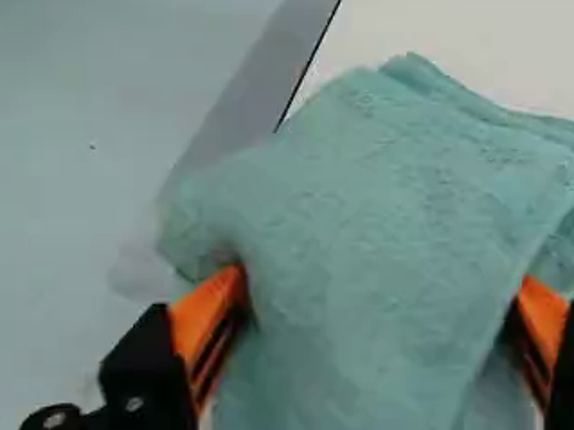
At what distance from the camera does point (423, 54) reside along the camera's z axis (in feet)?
0.823

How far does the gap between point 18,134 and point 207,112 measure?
550 mm

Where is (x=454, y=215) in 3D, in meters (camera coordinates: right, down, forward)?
(0.063, 0.000, 0.154)

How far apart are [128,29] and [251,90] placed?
1.702 ft

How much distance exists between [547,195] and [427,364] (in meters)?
0.080

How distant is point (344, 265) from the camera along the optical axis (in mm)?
148

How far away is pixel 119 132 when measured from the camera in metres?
1.294

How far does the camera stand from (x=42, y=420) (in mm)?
125

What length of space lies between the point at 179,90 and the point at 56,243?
51.8 centimetres

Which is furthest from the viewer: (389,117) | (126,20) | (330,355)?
(126,20)

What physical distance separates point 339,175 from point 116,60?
1.443 meters

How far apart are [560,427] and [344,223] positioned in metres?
0.091

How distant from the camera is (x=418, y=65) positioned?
22.3 centimetres

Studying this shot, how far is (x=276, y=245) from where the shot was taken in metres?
0.153

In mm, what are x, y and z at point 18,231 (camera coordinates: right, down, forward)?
(-663, 37, 1221)

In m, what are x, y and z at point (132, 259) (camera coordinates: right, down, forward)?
(-0.359, 0.104, 1.115)

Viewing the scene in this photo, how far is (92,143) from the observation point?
4.263 feet

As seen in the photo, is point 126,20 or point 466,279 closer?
point 466,279

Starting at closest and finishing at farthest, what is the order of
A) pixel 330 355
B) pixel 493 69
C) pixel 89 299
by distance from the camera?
pixel 330 355, pixel 493 69, pixel 89 299

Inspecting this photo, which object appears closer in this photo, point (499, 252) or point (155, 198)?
point (499, 252)

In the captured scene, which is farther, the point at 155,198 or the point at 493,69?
the point at 155,198

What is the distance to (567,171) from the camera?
0.153 metres

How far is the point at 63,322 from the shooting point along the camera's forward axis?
1.085 metres
